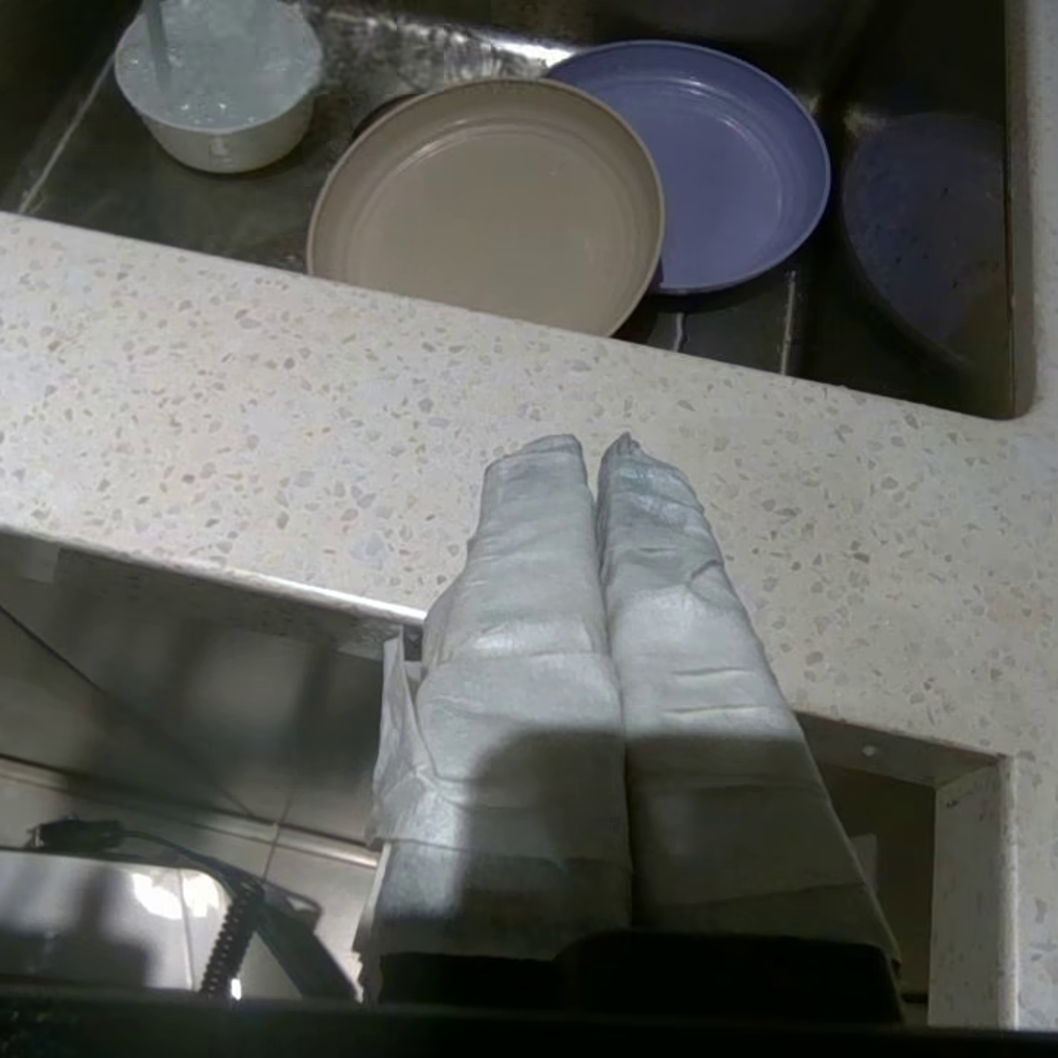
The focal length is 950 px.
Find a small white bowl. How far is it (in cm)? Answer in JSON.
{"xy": [227, 122], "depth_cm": 53.9}
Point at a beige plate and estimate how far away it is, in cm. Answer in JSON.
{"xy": [487, 210], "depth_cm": 51.5}
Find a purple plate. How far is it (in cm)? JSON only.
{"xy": [722, 122], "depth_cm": 56.9}
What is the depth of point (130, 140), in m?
0.571
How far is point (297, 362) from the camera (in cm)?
26.2
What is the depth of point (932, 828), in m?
0.250
